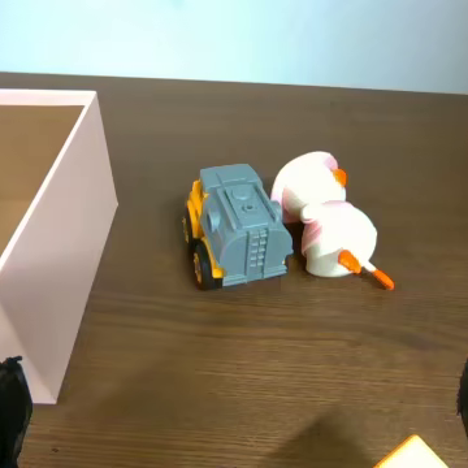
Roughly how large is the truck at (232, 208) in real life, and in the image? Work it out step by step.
Physical span ≈ 8.1 cm
Edges: (224, 167), (246, 281)
Span in pixels = √((246 − 224)² + (281 − 167)²) = 116 px
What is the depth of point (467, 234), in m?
0.361
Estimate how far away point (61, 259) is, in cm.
24.5
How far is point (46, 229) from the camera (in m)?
0.221
